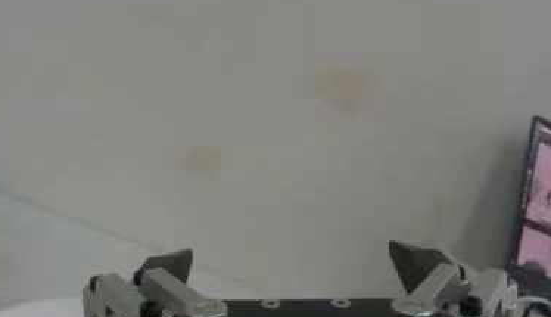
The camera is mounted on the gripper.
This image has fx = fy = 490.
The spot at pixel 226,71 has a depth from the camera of 0.67 m.
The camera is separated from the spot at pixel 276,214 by 0.71 m.
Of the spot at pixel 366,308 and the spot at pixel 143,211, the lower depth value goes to the spot at pixel 366,308.
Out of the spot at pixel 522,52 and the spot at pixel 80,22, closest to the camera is the spot at pixel 80,22.
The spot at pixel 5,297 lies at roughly 0.43 m from the camera.
